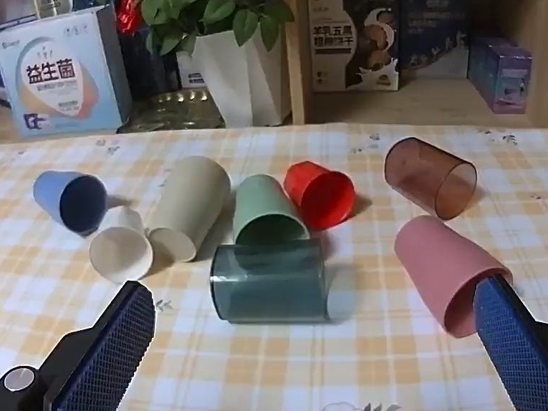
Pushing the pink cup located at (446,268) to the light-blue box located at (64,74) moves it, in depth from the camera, farther
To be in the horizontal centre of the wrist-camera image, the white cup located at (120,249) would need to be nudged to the right.
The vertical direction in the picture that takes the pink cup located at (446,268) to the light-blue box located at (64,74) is up.
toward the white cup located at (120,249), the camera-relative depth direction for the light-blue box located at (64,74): closer
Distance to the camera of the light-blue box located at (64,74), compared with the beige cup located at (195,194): farther.
